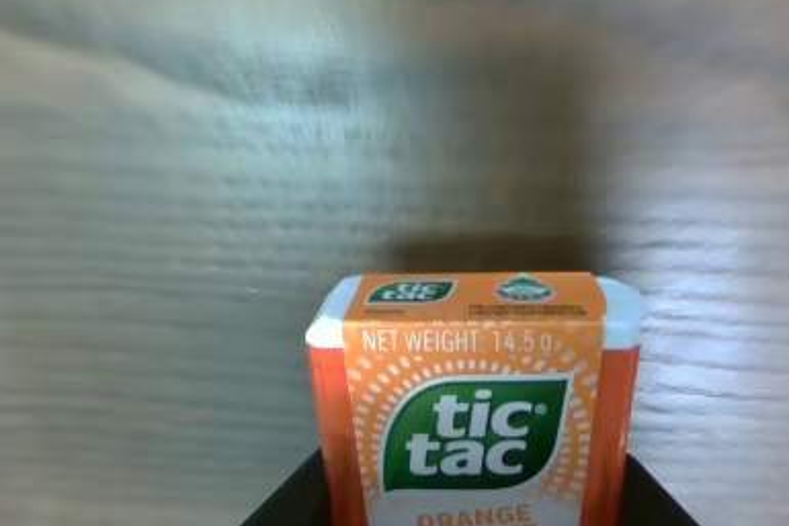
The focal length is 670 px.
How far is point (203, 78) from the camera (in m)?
0.099
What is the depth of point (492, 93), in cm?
10.0
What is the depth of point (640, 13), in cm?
9.6
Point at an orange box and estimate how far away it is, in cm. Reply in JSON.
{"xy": [472, 365], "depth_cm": 7.4}
